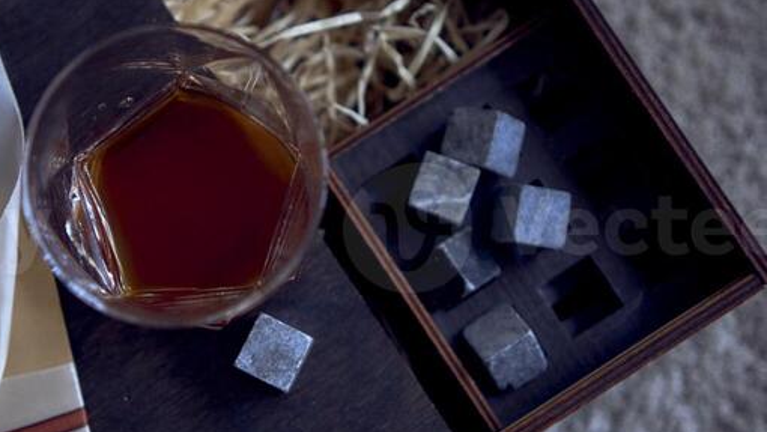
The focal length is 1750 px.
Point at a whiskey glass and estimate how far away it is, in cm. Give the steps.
Position in the image: (122, 109)
Edge pixels: (50, 268), (275, 63)
Apparent size = √((275 - 50)² + (268 - 63)²) = 304 px
Physical size ≈ 8.4 cm
Depth = focal length × physical size / apparent size = 1750 × 8.4 / 304 = 48.4 cm
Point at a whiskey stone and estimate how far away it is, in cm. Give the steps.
Position in the image: (506, 348)
Edge pixels: (483, 315), (530, 381)
Apparent size = √((530 - 483)² + (381 - 315)²) = 81 px
Physical size ≈ 2.3 cm
Depth = focal length × physical size / apparent size = 1750 × 2.3 / 81 = 49.7 cm
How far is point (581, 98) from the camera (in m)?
0.53
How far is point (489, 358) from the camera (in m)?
0.50
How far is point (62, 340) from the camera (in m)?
0.50
